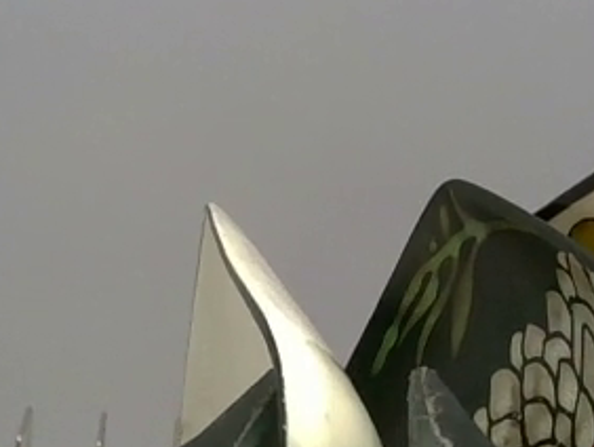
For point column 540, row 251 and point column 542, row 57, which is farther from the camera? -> point column 542, row 57
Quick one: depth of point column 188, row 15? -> 0.473 m
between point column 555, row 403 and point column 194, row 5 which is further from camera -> point column 194, row 5
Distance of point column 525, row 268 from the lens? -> 0.240 m
